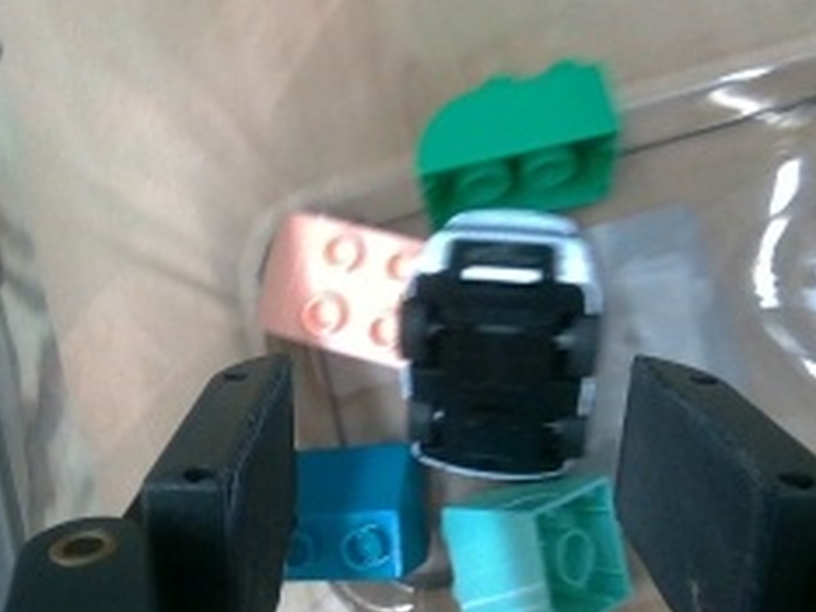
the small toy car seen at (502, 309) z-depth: 0.159 metres
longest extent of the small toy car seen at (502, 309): 0.061 metres
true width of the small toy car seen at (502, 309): 0.042 metres
